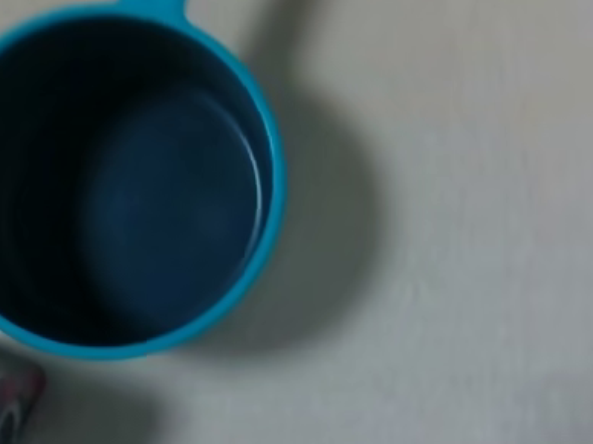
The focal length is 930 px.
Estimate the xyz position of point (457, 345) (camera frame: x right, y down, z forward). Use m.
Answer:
(0.060, 0.046, 0.350)

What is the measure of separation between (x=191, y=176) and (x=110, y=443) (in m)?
0.105

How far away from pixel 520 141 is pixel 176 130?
0.428 ft

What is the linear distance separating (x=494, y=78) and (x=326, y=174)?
74mm

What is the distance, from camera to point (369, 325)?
34.9cm

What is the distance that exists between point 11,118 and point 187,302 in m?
0.093

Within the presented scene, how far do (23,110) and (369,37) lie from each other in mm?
133

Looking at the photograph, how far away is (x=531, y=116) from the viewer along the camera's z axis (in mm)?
360

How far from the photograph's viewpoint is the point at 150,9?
292 millimetres

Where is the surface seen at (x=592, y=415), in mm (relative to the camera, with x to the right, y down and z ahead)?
(108, 71, 348)

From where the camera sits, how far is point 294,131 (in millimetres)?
358

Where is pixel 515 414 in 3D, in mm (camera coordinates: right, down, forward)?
(80, 71, 347)

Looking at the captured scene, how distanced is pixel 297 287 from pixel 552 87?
0.123m

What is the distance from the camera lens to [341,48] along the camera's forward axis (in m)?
0.362

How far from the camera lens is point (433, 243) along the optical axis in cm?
35.4

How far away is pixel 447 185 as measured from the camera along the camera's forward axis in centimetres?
35.6

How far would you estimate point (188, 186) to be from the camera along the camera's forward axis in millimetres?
352

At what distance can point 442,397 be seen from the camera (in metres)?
0.347
